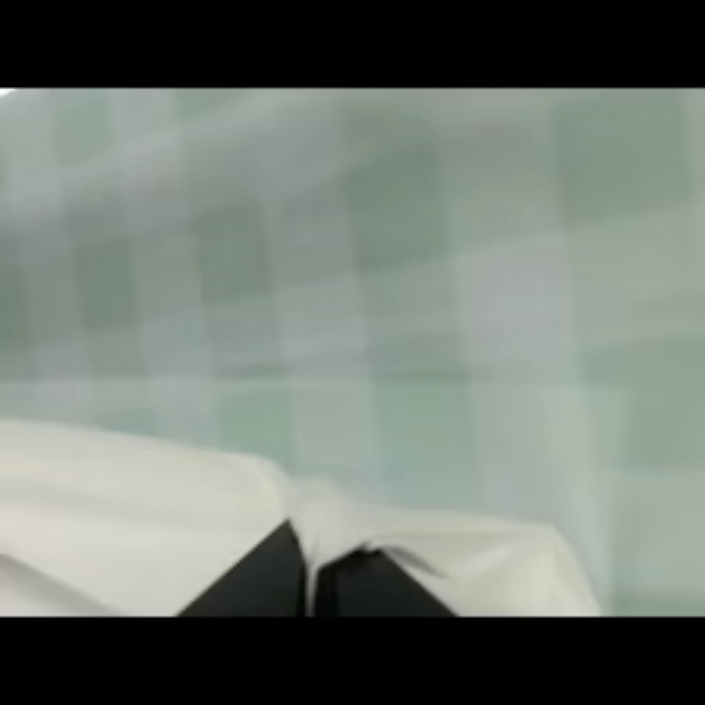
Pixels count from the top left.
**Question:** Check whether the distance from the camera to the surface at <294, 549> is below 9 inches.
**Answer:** yes

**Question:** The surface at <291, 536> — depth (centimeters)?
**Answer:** It's about 17.5 centimeters away.

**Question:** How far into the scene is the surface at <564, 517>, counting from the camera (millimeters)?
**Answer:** The camera is 280 millimeters from the surface at <564, 517>.

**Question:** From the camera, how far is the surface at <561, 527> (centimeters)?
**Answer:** 28.1 centimeters from the camera.

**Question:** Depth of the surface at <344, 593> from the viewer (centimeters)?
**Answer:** Somewhere near 14.6 centimeters.

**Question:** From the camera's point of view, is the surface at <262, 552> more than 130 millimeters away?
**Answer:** yes

